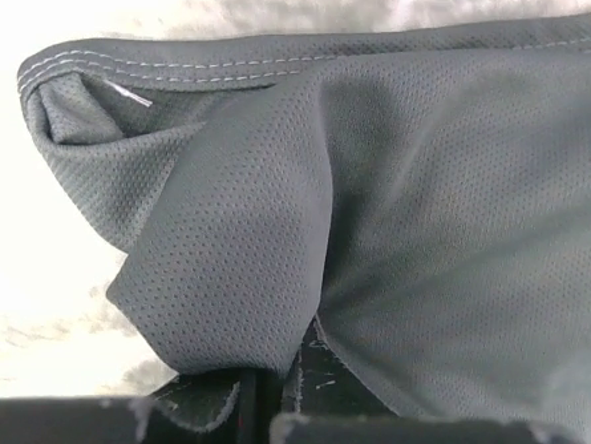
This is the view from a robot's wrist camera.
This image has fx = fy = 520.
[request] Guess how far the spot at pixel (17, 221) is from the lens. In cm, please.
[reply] around 13.3 centimeters
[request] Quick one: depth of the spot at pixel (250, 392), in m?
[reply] around 0.081 meters
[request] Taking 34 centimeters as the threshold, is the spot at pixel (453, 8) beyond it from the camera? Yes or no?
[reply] no
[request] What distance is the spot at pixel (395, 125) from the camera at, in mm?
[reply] around 134 millimeters
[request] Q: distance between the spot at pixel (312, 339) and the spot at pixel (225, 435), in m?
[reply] around 0.058 meters
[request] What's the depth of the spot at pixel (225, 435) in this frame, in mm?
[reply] around 53 millimeters
